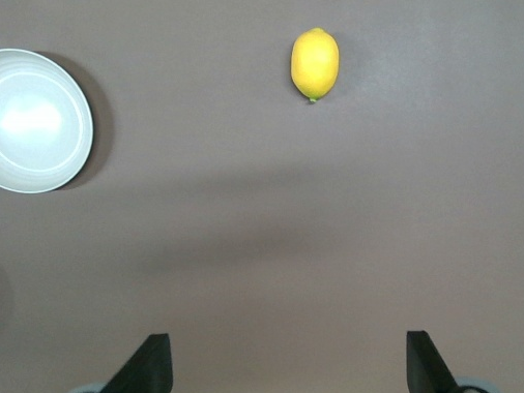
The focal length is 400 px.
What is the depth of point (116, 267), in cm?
62.0
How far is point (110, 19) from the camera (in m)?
0.554
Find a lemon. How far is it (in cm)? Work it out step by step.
Location: (315, 58)
Endpoints: (314, 28), (314, 101)
Span in the image = 101 - 28 = 73 px
Physical span: about 9.2 cm
Distance from the camera = focal length * physical span / span in the image = 400 * 9.2 / 73 = 50.4 cm
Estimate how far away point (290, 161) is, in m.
0.587
